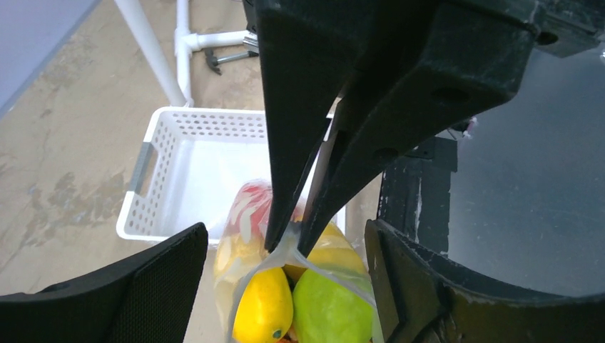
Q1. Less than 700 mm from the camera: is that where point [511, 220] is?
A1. Yes

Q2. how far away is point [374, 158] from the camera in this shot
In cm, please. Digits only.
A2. 9.1

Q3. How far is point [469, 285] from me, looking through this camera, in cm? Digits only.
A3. 7.7

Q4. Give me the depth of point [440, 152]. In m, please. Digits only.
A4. 0.543

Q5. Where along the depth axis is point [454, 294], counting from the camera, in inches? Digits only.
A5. 2.5

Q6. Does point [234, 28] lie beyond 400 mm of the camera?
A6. Yes

